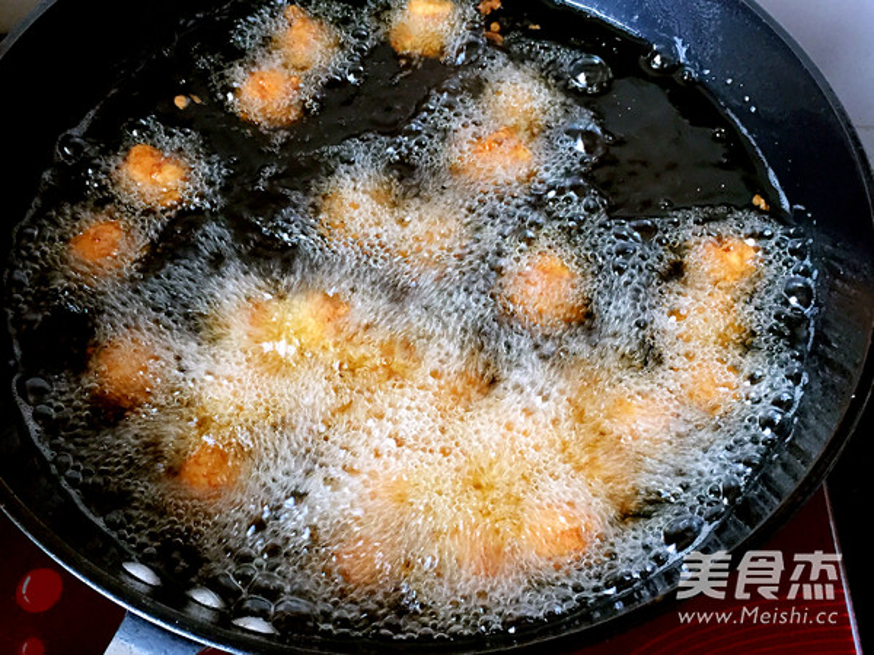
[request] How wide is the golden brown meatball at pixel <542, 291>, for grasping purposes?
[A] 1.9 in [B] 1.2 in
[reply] [B]
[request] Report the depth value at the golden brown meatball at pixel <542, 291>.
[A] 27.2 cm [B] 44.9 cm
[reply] [B]
